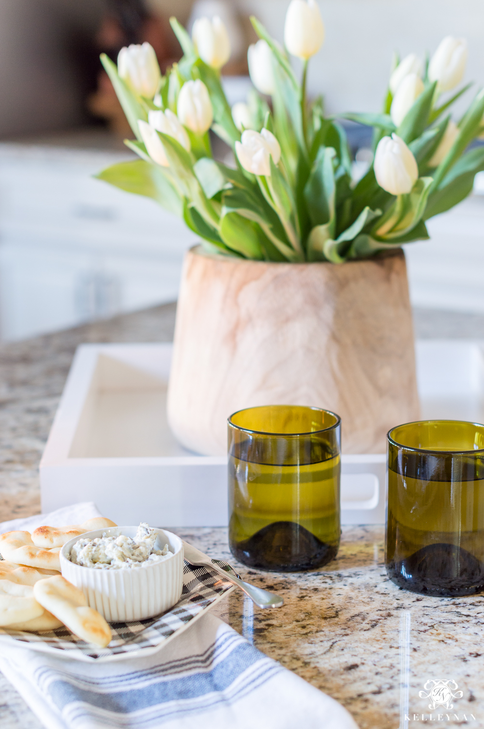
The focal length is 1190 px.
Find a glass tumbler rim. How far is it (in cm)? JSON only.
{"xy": [285, 435], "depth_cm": 78.1}
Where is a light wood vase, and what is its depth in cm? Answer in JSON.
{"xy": [292, 347], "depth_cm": 92.1}
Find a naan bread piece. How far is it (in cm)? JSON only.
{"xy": [67, 532], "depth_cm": 74.9}
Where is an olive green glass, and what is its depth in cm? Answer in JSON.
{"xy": [284, 487], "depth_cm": 78.7}
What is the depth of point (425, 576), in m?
0.763
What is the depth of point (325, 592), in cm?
78.0
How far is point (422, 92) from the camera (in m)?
0.898
